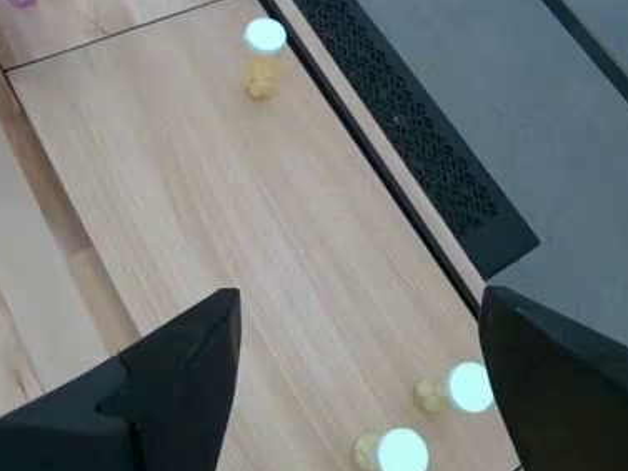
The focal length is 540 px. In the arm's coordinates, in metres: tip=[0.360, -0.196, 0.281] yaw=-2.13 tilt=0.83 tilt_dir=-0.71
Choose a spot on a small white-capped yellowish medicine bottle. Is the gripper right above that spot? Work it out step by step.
Small white-capped yellowish medicine bottle: at (393, 450)
Going straight down, the gripper lands at: (264, 428)
Offset right in the image ≈ 0.061 m
Offset up in the image ≈ -0.015 m
Image right, in the arm's axes = (cos(yaw), sin(yaw)) = (cos(-2.13), sin(-2.13)) = (-0.531, -0.848)
Image up, in the arm's axes = (-sin(yaw), cos(yaw)) = (0.848, -0.531)
Move = offset right × image right + offset up × image up = 0.061 × (-0.531, -0.848) + (-0.015) × (0.848, -0.531) = (-0.045, -0.044) m
New position = tip + move = (0.360, -0.196) + (-0.045, -0.044) = (0.315, -0.240) m
Distance to move = √((-0.045)² + (-0.044)²) = 0.063 m
Lined up (within 0.02 m)? 0.063 ≥ 0.02, so no
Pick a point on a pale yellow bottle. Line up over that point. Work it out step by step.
Pale yellow bottle: at (264, 35)
Going straight down, the gripper lands at: (264, 428)
Offset right in the image ≈ -0.018 m
Offset up in the image ≈ 0.236 m
Image right, in the arm's axes = (cos(yaw), sin(yaw)) = (cos(-2.13), sin(-2.13)) = (-0.531, -0.848)
Image up, in the arm's axes = (-sin(yaw), cos(yaw)) = (0.848, -0.531)
Move = offset right × image right + offset up × image up = -0.018 × (-0.531, -0.848) + 0.236 × (0.848, -0.531) = (0.210, -0.110) m
New position = tip + move = (0.360, -0.196) + (0.210, -0.110) = (0.570, -0.306) m
Distance to move = √(0.210² + (-0.110)²) = 0.237 m
Already lined up (within 0.02 m)? 0.237 ≥ 0.02, so no
